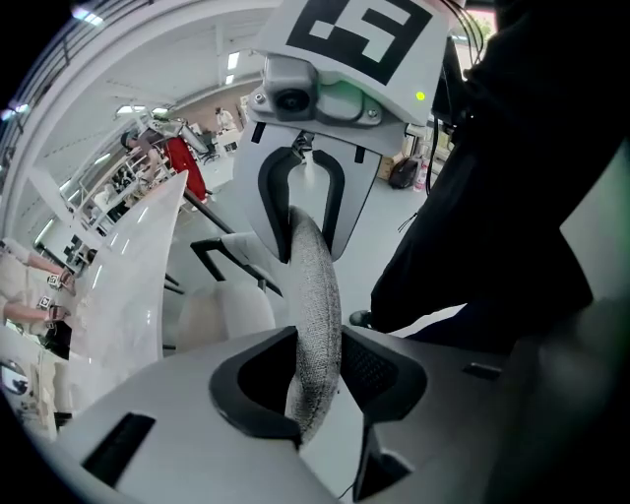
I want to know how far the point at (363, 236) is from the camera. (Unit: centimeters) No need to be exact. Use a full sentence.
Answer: Looking through the camera, the point at (363, 236) is about 120 centimetres away.
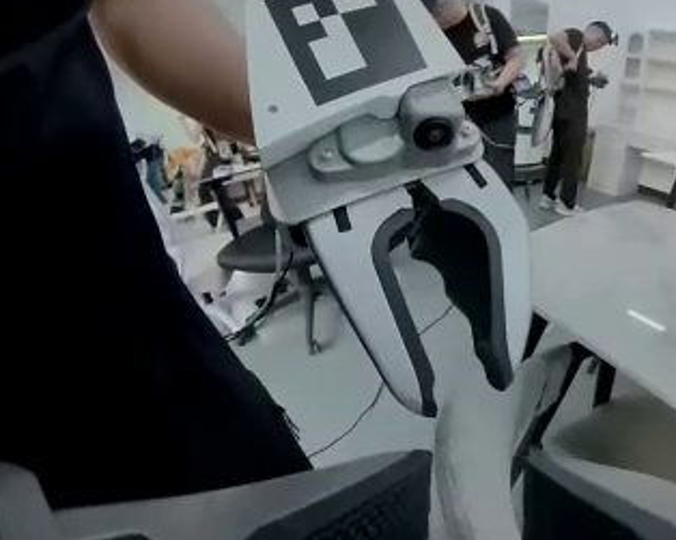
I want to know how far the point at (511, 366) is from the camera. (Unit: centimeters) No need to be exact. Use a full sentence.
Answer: Looking through the camera, the point at (511, 366) is about 12 centimetres away.
